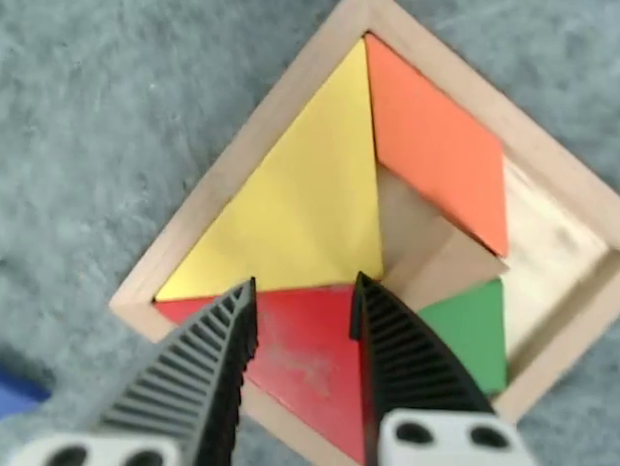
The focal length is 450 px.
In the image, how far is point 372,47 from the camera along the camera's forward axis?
0.399 ft

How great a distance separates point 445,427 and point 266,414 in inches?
3.15

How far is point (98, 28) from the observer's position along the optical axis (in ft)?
0.412

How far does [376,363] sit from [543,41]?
0.312ft

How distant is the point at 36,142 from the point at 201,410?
0.328ft

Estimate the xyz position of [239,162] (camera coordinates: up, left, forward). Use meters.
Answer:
(0.020, 0.020, 0.128)

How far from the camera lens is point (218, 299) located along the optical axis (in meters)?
0.112

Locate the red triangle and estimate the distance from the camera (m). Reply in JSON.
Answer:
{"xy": [300, 361], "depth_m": 0.138}

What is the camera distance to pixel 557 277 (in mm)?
130

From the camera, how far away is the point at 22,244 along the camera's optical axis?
0.459 ft

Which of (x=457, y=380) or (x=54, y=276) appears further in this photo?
(x=54, y=276)

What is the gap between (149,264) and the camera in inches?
5.26

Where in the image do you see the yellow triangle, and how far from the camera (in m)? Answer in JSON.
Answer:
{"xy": [300, 213], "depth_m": 0.130}

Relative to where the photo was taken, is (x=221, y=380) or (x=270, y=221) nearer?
(x=221, y=380)

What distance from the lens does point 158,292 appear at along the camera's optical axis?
13.6 cm

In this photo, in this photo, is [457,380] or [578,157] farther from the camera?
[578,157]

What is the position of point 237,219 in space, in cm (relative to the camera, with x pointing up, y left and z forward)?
(0.4, 2.1, 13.1)

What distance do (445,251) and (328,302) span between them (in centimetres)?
3.7

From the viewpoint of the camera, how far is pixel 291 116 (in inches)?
4.93
